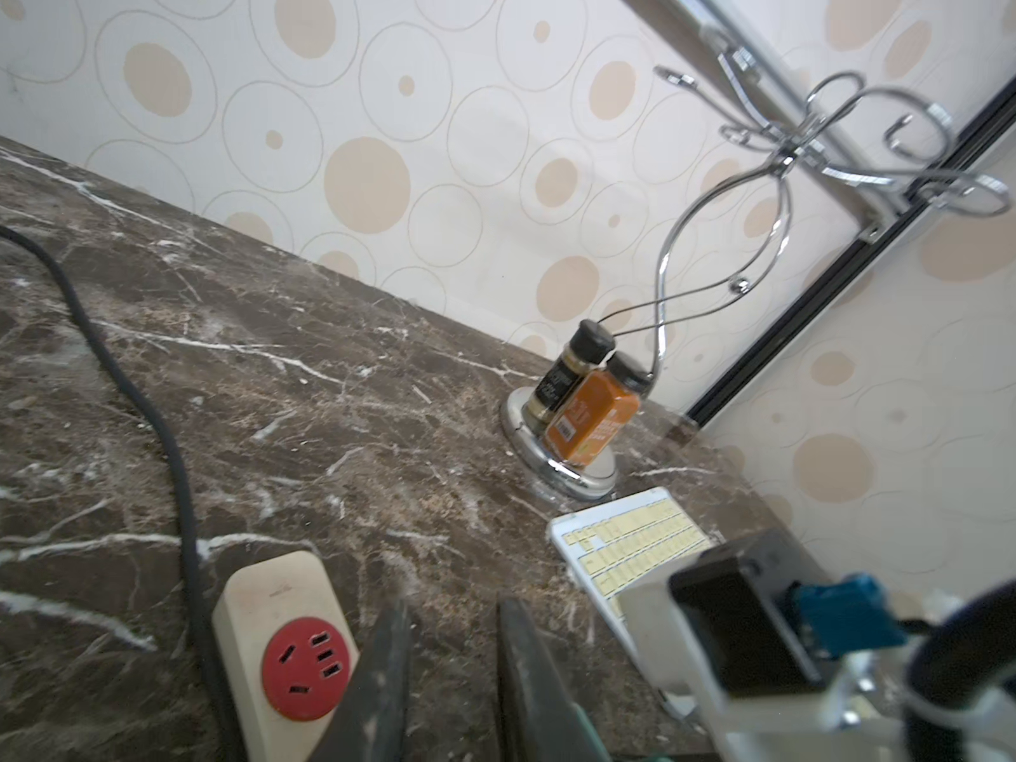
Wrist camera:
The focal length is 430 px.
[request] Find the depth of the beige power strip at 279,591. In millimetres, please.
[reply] around 196 mm
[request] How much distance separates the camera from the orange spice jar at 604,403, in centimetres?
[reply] around 38.6 cm
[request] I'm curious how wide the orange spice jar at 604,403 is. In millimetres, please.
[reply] around 51 mm
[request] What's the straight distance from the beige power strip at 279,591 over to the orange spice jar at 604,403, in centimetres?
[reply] around 29.8 cm
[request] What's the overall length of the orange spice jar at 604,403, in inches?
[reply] around 4.4 in
